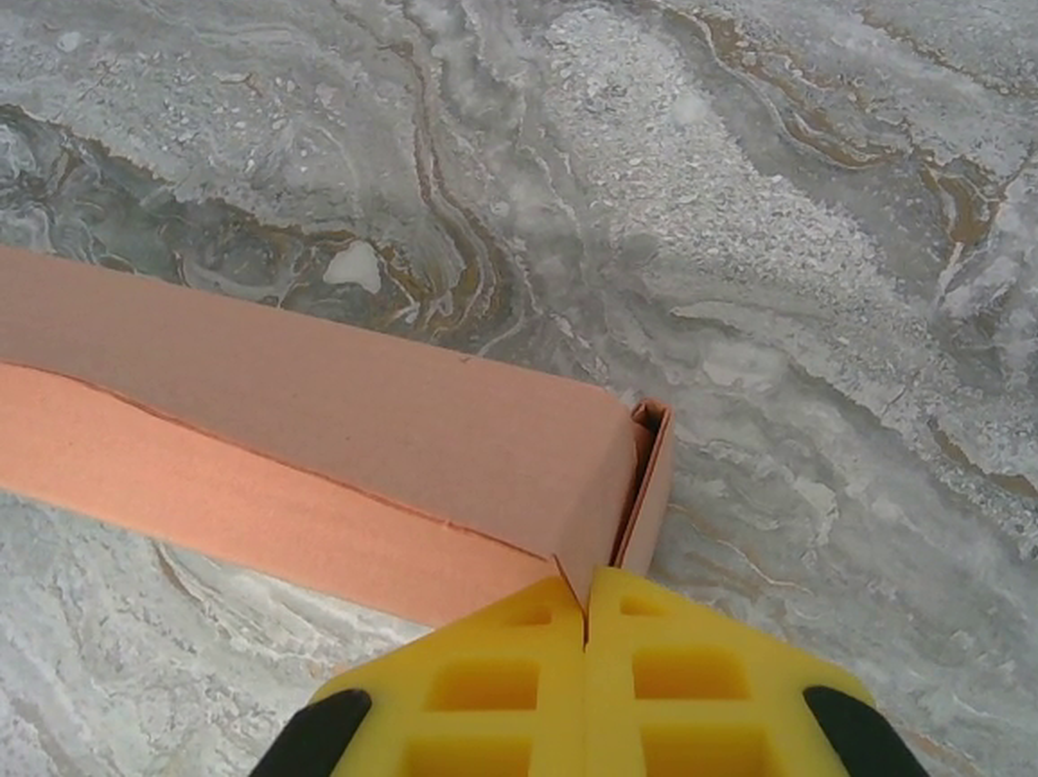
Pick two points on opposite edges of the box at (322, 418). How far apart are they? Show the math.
Physical span ≈ 4.1 cm
Endpoints: (283, 579), (345, 325)
Apparent span = √((345 − 283)² + (579 − 325)²) = 261 px
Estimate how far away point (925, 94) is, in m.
0.23
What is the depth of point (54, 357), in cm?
10.6
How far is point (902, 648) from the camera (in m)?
0.18
